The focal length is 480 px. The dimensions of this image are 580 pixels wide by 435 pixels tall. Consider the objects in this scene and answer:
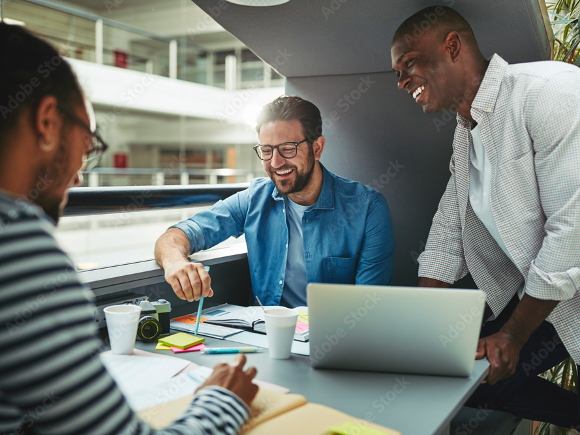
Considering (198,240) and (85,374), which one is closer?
(85,374)

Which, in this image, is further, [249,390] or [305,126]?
[305,126]

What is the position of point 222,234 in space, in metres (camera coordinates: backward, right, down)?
(-1.91, -0.27, 0.07)

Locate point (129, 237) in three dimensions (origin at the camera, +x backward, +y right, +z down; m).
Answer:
(-11.83, -3.97, 0.50)

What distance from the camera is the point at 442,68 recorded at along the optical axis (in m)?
1.47

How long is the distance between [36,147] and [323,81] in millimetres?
1813

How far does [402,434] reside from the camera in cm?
81

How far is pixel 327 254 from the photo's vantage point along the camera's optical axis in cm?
183

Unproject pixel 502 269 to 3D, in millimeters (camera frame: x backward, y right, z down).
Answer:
(-1584, 707, 173)

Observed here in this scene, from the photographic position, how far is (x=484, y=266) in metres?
1.60

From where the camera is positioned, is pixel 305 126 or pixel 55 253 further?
pixel 305 126

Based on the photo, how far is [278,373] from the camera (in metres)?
1.05

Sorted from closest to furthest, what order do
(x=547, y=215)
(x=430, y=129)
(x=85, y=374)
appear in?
1. (x=85, y=374)
2. (x=547, y=215)
3. (x=430, y=129)

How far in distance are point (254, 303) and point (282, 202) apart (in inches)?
17.0

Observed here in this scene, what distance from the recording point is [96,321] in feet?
4.21

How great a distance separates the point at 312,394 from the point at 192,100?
49.1 feet

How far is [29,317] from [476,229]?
1.39 metres

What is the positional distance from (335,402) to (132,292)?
783 millimetres

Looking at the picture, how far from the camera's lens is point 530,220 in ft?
4.28

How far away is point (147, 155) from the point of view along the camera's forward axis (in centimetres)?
1828

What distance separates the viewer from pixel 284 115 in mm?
1886

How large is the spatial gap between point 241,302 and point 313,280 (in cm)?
36

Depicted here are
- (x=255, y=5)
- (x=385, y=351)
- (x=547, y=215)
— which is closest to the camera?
(x=385, y=351)
